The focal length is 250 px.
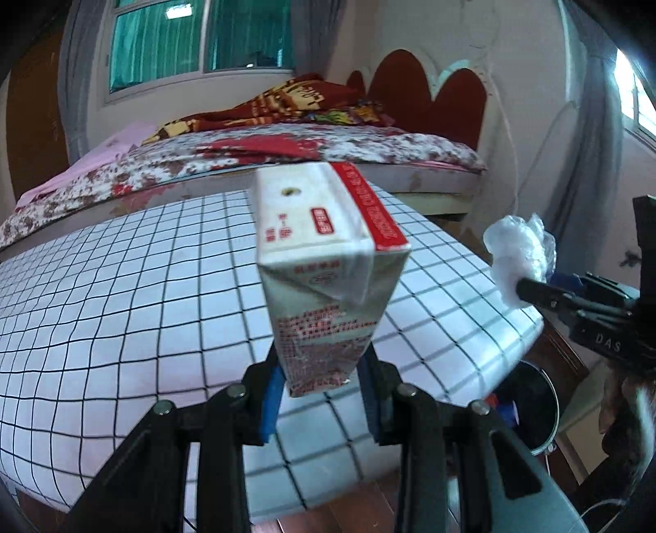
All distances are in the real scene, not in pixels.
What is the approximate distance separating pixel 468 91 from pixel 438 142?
41.6 cm

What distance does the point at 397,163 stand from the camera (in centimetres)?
69.4

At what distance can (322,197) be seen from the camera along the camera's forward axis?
64 millimetres

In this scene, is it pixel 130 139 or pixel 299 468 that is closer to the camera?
pixel 299 468

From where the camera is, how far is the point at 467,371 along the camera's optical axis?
189 mm

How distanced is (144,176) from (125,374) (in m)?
0.492

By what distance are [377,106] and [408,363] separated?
1606 millimetres

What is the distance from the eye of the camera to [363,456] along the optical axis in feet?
0.461

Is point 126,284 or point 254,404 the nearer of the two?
point 254,404

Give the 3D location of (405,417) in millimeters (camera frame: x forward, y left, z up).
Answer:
(68, -27, -44)

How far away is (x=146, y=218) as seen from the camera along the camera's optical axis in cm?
40.4

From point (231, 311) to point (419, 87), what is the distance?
57.98 inches

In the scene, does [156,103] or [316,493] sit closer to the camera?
[316,493]

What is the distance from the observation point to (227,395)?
0.073 m

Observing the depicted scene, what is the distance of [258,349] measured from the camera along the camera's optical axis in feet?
0.682

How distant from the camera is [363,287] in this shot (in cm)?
6.2

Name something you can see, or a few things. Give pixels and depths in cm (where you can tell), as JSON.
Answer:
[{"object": "checked table", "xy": [123, 312], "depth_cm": 22.2}, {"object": "round dark bin", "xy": [537, 406]}, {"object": "bag", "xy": [519, 254], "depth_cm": 14.9}]

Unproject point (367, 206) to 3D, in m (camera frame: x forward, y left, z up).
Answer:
(0.063, -0.012, 0.019)
